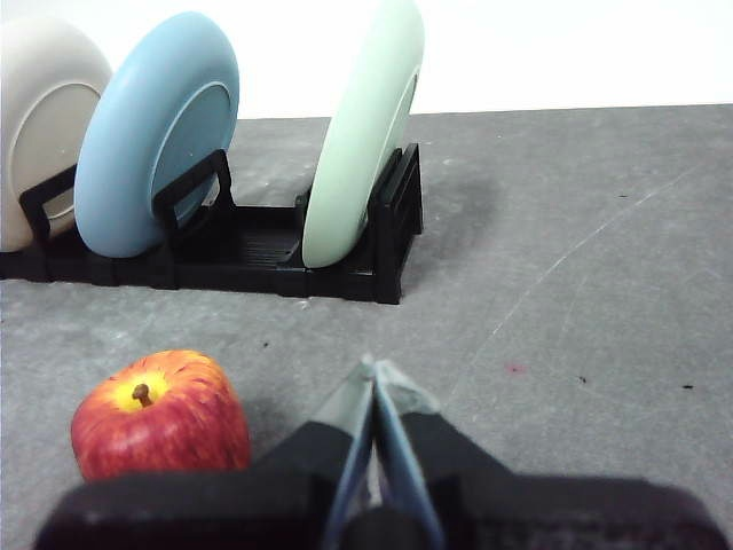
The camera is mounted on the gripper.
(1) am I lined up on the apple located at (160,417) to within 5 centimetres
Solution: no
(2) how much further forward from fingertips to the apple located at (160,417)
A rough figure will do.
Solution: 6 centimetres
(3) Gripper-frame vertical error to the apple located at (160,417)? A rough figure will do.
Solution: 6 centimetres down
